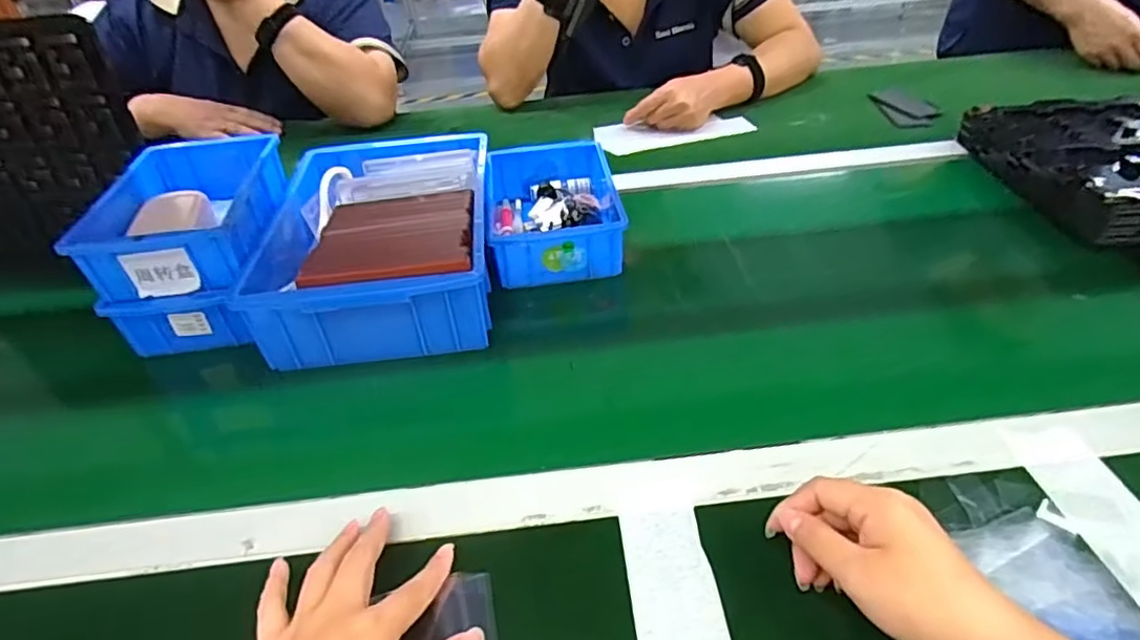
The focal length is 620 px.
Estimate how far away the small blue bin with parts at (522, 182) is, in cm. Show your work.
Edge pixels: (557, 143), (557, 284)
Real size ≈ 15.3 cm
Size in pixels = 284 - 143 = 141 px
Depth = focal length * real size / size in pixels = 620 * 15.3 / 141 = 67.3 cm
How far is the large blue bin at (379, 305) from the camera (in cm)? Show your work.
Edge pixels: (233, 291), (490, 291)
Real size ≈ 26.0 cm
Size in pixels = 490 - 233 = 257 px
Depth = focal length * real size / size in pixels = 620 * 26.0 / 257 = 62.7 cm
